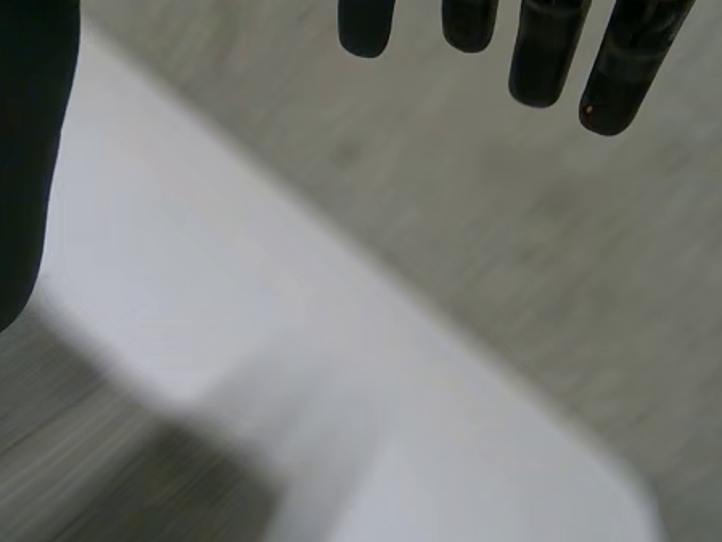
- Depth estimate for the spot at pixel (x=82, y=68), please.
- 606 mm, roughly.
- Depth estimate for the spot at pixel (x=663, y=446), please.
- 617 mm, roughly.
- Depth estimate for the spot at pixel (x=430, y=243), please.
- 634 mm, roughly.
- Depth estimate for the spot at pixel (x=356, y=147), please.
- 632 mm, roughly.
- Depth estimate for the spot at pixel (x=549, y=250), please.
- 601 mm, roughly.
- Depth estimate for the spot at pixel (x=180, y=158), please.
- 581 mm, roughly.
